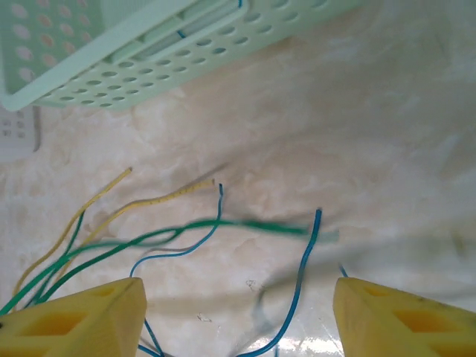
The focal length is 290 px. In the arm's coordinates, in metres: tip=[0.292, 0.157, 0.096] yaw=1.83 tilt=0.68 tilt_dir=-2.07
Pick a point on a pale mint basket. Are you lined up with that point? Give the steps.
Pale mint basket: at (98, 53)
Going straight down, the gripper lands at: (316, 242)
Error right in the picture ≈ -0.076 m
Error up in the picture ≈ 0.095 m
Picture right, in the arm's axes = (cos(yaw), sin(yaw)) = (cos(1.83), sin(1.83)) = (-0.256, 0.967)
Picture up, in the arm's axes = (-sin(yaw), cos(yaw)) = (-0.967, -0.256)
Move = error right × picture right + error up × picture up = -0.076 × (-0.256, 0.967) + 0.095 × (-0.967, -0.256) = (-0.072, -0.098) m
Target = tip + move = (0.292, 0.157) + (-0.072, -0.098) = (0.220, 0.059) m
Length of the move = √((-0.072)² + (-0.098)²) = 0.122 m
Lined up (within 0.02 m)? 0.122 ≥ 0.02, so no
